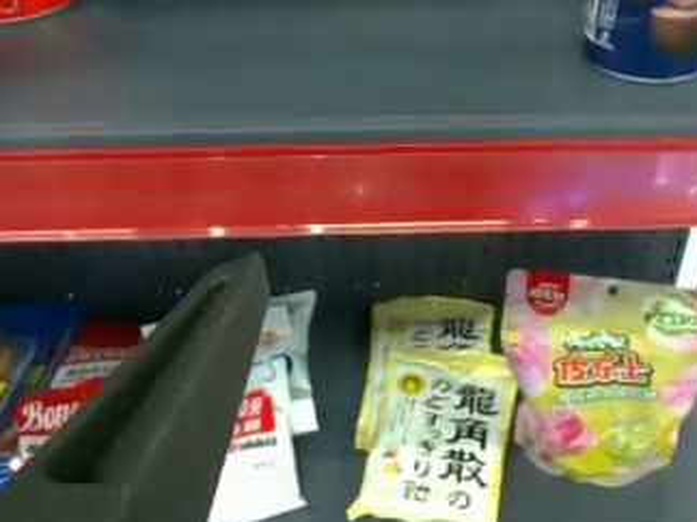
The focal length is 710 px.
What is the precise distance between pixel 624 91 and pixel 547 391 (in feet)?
1.057

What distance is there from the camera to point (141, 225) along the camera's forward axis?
354mm

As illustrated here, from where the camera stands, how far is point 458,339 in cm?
75.1

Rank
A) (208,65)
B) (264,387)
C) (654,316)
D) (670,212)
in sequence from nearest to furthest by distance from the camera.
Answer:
(670,212), (208,65), (654,316), (264,387)

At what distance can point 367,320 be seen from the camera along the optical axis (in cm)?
82.8

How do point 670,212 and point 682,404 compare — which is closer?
point 670,212

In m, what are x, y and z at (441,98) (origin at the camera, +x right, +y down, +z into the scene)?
(0.045, -0.079, 0.348)

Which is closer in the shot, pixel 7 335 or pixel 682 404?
pixel 682 404

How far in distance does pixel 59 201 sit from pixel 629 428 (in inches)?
18.60

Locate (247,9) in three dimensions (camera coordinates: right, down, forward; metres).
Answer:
(-0.058, -0.148, 0.449)

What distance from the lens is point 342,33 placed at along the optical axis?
415 mm

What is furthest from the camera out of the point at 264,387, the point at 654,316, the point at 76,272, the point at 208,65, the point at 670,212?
the point at 76,272

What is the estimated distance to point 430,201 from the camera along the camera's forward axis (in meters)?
0.338

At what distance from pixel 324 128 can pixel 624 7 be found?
0.508 ft

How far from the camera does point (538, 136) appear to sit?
324mm

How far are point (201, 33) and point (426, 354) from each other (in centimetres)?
41.4

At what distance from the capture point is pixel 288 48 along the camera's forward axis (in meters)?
0.406

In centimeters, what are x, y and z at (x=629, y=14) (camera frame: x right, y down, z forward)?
(13.4, -11.9, 33.2)

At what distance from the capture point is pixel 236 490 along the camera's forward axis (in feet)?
2.177

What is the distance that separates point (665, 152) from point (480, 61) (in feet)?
0.365

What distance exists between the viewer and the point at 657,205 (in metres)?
0.326

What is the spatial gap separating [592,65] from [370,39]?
0.123 meters

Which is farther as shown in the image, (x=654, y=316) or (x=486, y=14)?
(x=654, y=316)
